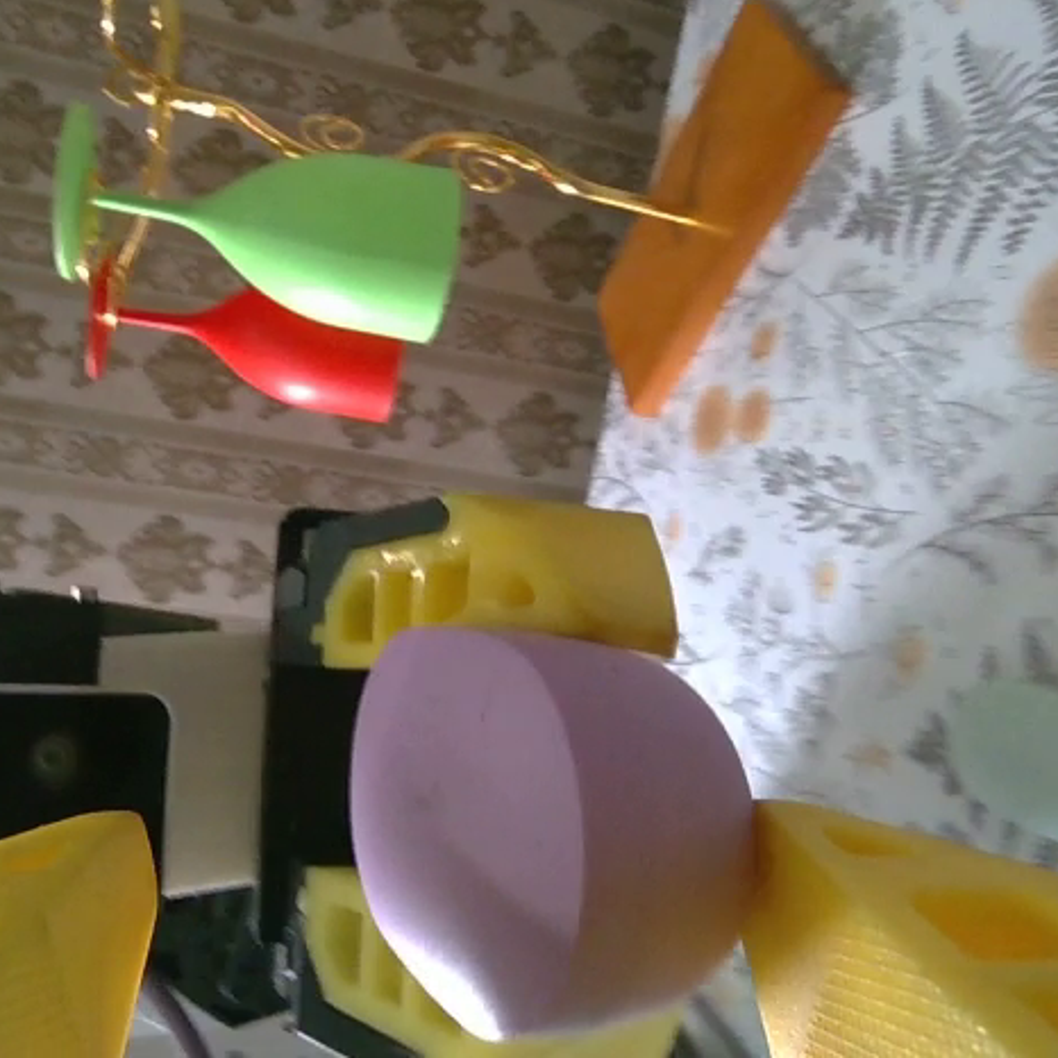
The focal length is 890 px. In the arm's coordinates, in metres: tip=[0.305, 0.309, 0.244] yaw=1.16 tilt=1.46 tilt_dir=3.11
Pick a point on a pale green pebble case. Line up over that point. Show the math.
Pale green pebble case: pixel (1052, 763)
Where the gripper would land: (442, 850)
Offset right in the image ≈ -0.082 m, after correcting for the viewing angle (in raw pixels, the point is right of the landing spot)
Offset up in the image ≈ 0.075 m
Image right, in the arm's axes = (cos(yaw), sin(yaw)) = (cos(1.16), sin(1.16)) = (0.399, 0.917)
Image up, in the arm's axes = (-sin(yaw), cos(yaw)) = (-0.917, 0.399)
Move = offset right × image right + offset up × image up = -0.082 × (0.399, 0.917) + 0.075 × (-0.917, 0.399) = (-0.101, -0.045) m
Target = tip + move = (0.305, 0.309) + (-0.101, -0.045) = (0.204, 0.264) m
Length of the move = √((-0.101)² + (-0.045)²) = 0.111 m
Already lined up (within 0.02 m)? 0.111 ≥ 0.02, so no
